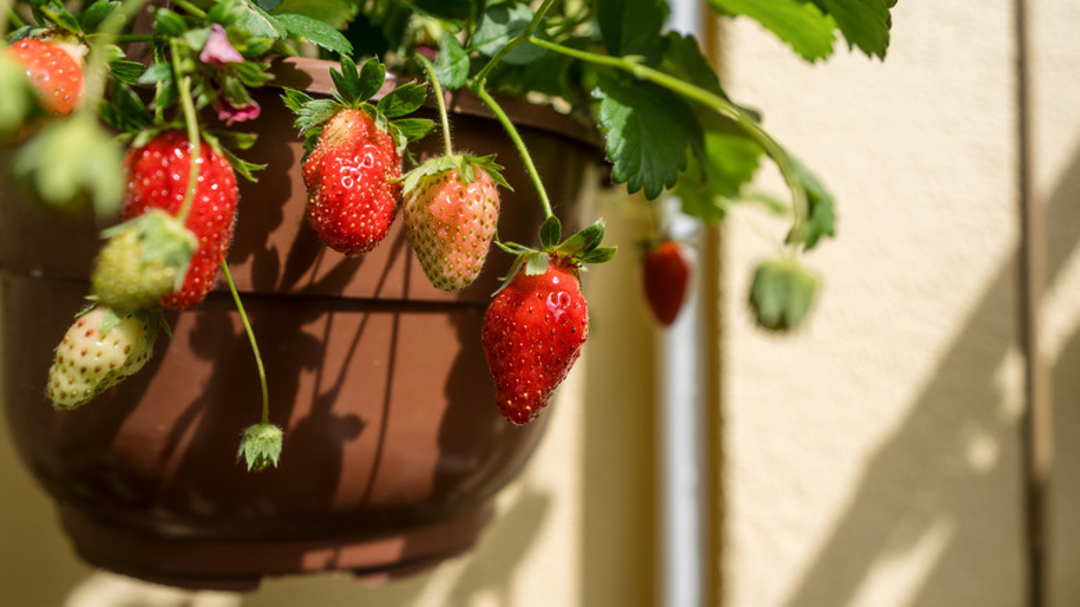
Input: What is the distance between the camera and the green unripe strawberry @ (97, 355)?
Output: 23 cm.
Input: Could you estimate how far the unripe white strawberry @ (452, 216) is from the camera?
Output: 25 cm.
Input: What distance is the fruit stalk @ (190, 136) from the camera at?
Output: 22 cm.
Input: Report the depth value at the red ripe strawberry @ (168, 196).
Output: 22 cm.
